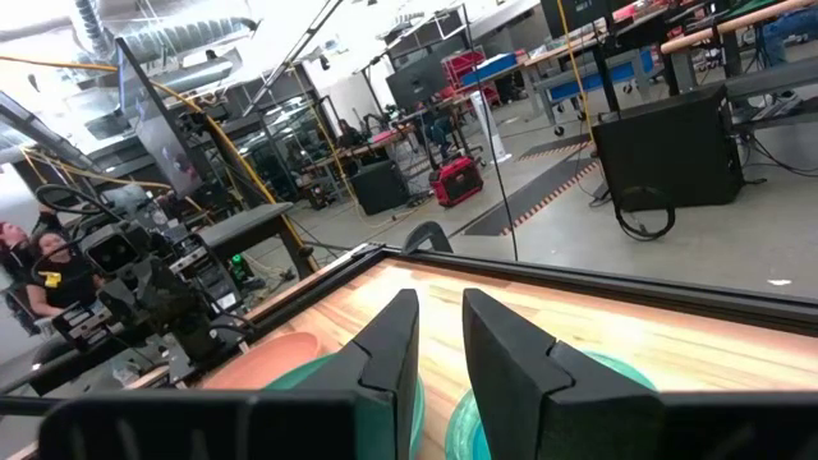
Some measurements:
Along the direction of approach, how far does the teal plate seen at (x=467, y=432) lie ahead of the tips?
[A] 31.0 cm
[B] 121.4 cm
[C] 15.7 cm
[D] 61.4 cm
[C] 15.7 cm
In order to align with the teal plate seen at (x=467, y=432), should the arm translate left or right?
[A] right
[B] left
[A] right
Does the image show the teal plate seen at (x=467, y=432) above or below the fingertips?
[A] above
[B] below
[B] below
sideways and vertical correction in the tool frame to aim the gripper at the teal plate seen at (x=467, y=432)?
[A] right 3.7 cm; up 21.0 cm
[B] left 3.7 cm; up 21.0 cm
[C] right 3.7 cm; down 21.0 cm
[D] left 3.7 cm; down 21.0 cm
[C] right 3.7 cm; down 21.0 cm
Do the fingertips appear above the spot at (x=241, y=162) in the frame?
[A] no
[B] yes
[A] no
